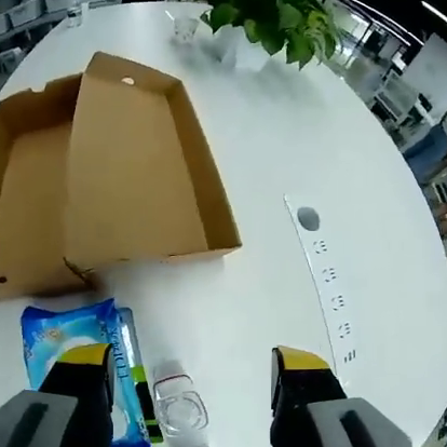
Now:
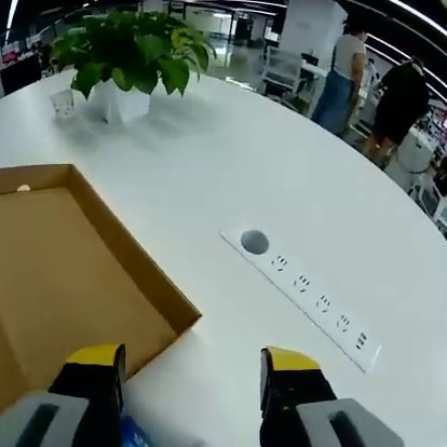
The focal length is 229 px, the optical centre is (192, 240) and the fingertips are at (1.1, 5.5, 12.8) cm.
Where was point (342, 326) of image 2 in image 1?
[342, 332]
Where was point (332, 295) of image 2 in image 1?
[347, 300]
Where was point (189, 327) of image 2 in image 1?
[223, 249]
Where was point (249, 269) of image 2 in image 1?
[294, 238]
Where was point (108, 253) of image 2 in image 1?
[183, 164]
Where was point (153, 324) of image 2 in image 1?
[195, 234]
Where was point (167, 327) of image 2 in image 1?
[204, 241]
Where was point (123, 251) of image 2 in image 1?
[198, 168]
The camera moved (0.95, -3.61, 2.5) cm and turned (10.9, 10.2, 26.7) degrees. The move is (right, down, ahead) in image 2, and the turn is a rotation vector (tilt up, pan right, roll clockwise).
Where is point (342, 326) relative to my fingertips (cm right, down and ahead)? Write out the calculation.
Same point in image 1: (342, 332)
Lens distortion: too large to triangulate
Depth by eye: about 24.5 cm
Right of the camera: about 20.4 cm
Down from the camera: about 11.6 cm
Offset = (right, down, depth) - fingertips = (20.4, 11.6, 24.5) - (1.1, 5.5, 12.8) = (19.3, 6.1, 11.7) cm
Would the fingertips close on that exact spot? no
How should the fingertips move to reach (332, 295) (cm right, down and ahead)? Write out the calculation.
Same point in image 1: (347, 300)
Lens distortion: too large to triangulate
Depth by eye: about 27.2 cm
Right of the camera: about 19.7 cm
Down from the camera: about 7.7 cm
Offset = (right, down, depth) - fingertips = (19.7, 7.7, 27.2) - (1.1, 5.5, 12.8) = (18.6, 2.2, 14.4) cm
Would the fingertips close on that exact spot? no
